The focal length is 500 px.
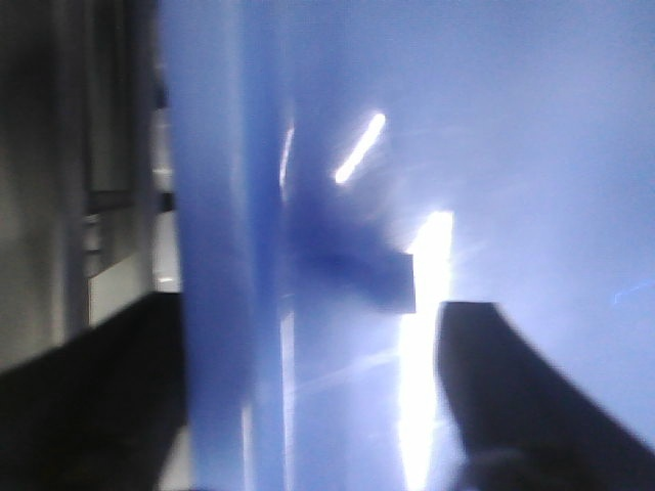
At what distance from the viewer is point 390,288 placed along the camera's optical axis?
141 millimetres

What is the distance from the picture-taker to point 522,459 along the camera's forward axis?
0.070m

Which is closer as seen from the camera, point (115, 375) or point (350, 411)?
point (115, 375)

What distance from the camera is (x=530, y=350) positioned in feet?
0.299

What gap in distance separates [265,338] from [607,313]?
98 millimetres

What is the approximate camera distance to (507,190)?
137 mm

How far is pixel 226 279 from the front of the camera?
0.091 metres

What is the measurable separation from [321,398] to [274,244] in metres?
0.049

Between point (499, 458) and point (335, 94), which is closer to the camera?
point (499, 458)

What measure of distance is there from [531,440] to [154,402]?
0.060 m

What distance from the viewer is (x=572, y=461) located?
6.4 cm

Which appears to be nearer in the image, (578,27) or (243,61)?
(243,61)

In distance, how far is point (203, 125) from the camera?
0.287 ft

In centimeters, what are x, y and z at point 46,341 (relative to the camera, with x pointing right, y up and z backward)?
(-9.4, -4.1, -17.8)

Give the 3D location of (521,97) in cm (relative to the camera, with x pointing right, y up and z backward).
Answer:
(5.4, 3.3, -13.3)

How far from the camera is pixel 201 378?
0.318 ft

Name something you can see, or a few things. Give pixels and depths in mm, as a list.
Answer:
- tray wall (532, 154): 136 mm

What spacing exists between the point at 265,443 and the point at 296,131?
0.088m
